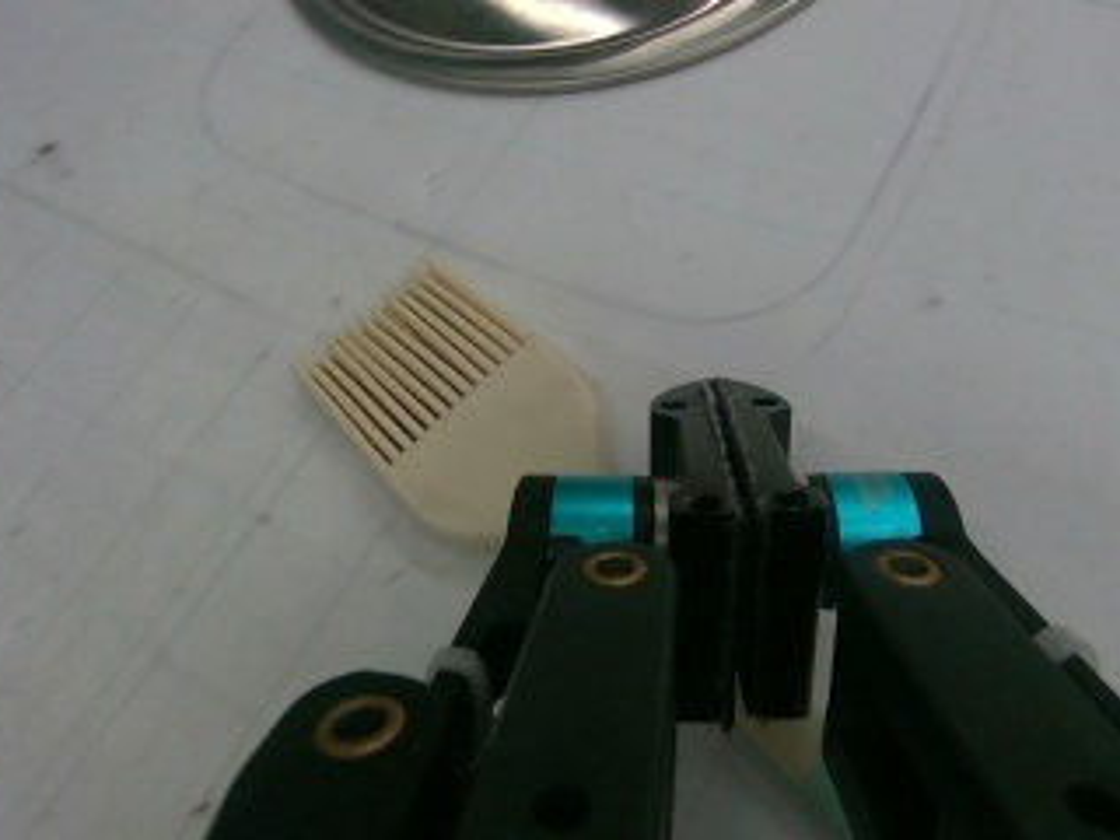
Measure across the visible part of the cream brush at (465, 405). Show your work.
Actual span ≈ 3.4 cm
Edges: (382, 476), (542, 341)
Apparent span = √((542 − 382)² + (476 − 341)²) = 209 px
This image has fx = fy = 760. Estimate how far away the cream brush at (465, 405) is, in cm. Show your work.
Depth = focal length × actual span / apparent span = 760 × 3.4 / 209 = 12.4 cm
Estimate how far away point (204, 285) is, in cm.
14.1
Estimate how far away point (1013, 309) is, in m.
0.120
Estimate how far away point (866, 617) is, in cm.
6.2
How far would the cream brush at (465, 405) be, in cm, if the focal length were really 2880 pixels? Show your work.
Depth = focal length × actual span / apparent span = 2880 × 3.4 / 209 = 46.9 cm
